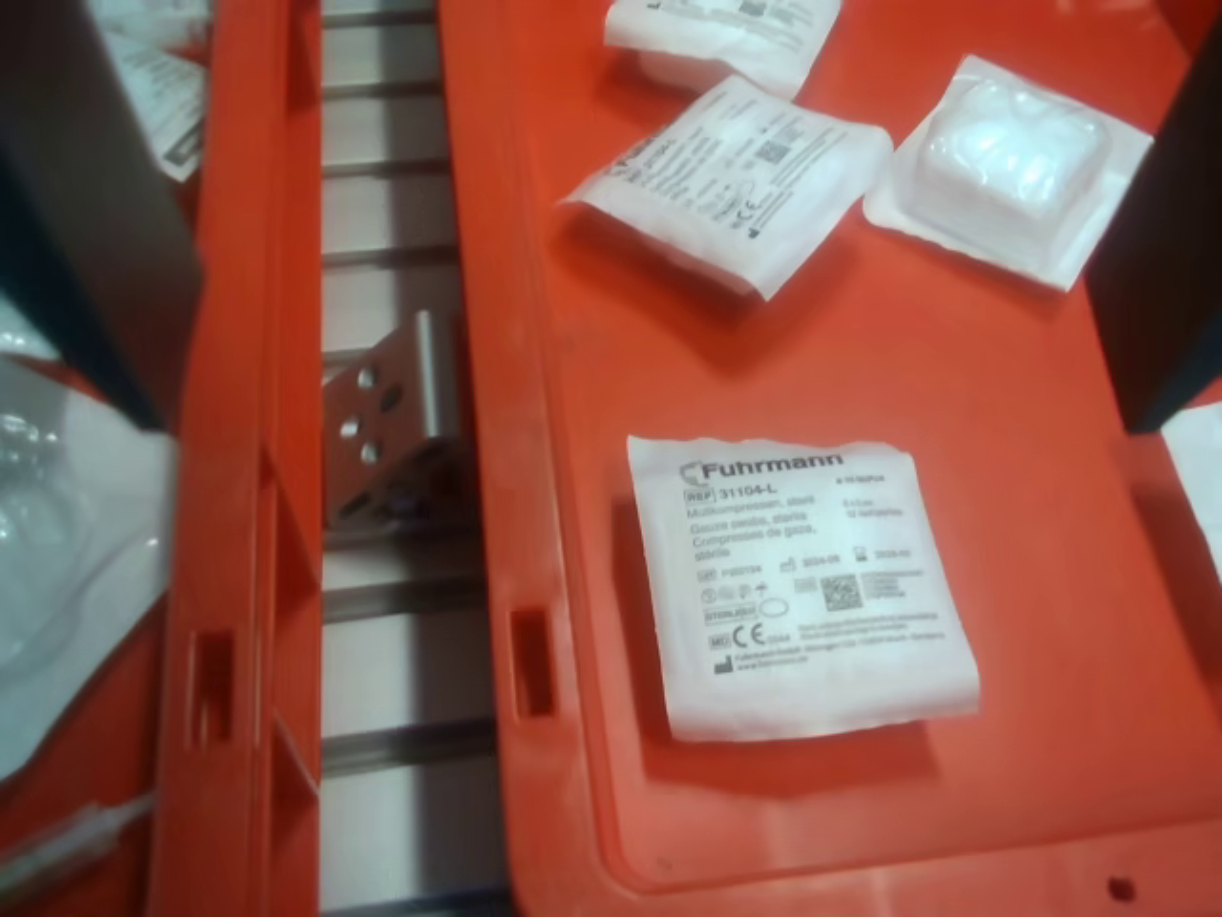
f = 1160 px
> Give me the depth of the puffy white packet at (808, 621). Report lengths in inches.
10.6
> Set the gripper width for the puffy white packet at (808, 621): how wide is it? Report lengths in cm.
6.9
